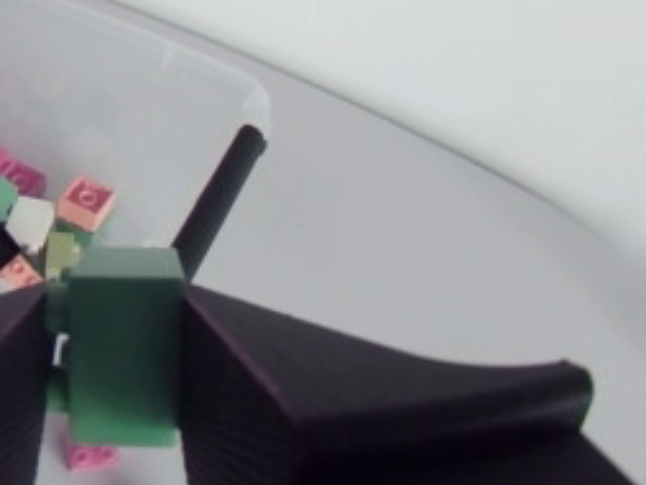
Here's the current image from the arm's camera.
Between the green brick at (123,338) and the point at (98,108), which is further from where the shot was taken? Return JSON. Answer: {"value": "point at (98,108)"}
Is the point at (57,419) or is the point at (323,478) the farther one from the camera? Return JSON. Answer: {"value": "point at (57,419)"}
If you measured from the camera, would the point at (563,246) or the point at (246,121) be closer? Return JSON. Answer: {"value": "point at (246,121)"}
Estimate depth: the point at (361,108). Use mm. Return JSON. Answer: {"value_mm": 626}
Please tell me the depth of the point at (519,330) as seen from the camera. Use mm. Return JSON. Answer: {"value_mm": 537}
Estimate the distance that separates the green brick at (123,338) and the point at (563,246). Use mm. Return JSON. Answer: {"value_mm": 615}
How far off is the point at (98,108) from the point at (519,330) (mm)? Return JSON. Answer: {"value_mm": 425}
Roughly how far is the point at (361,108) from the point at (246,121) in the actual scene (mm)? Return JSON. Answer: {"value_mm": 330}
